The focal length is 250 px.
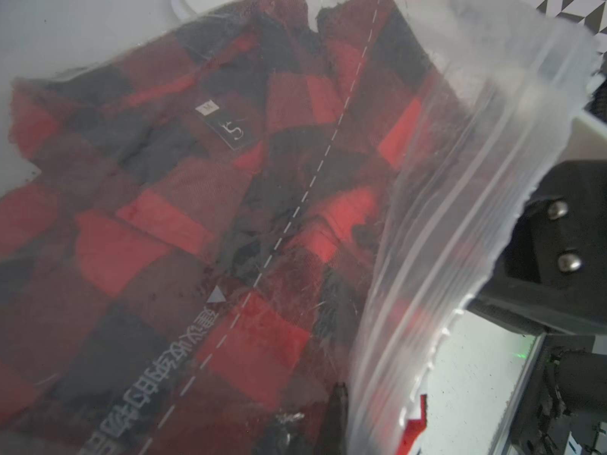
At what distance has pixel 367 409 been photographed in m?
0.073

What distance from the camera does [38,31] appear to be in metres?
0.179

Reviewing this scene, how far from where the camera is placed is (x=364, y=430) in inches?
2.56

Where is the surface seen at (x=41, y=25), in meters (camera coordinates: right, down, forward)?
(-0.166, -0.120, 0.180)

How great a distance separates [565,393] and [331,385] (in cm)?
28.1

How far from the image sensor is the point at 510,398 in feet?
0.809

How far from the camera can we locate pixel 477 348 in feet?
0.803

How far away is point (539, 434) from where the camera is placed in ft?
0.792

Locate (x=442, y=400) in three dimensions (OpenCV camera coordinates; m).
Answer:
(0.127, 0.148, 0.218)

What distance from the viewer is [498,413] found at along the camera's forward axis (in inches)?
9.37

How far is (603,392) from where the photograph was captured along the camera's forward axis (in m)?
0.222

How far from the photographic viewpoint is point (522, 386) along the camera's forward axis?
25.3 centimetres

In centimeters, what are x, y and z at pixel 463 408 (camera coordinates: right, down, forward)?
(15.0, 16.0, 22.4)
